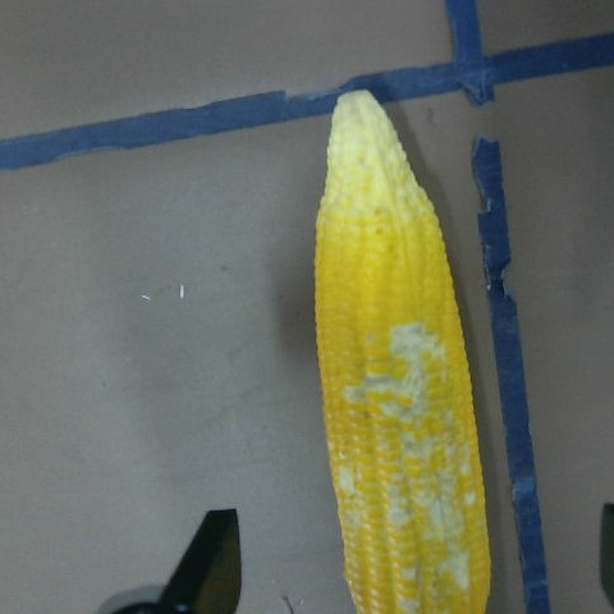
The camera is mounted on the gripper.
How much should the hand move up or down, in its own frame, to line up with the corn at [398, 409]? 0.028 m up
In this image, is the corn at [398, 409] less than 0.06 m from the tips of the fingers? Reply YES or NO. YES
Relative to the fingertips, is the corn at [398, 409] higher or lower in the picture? higher
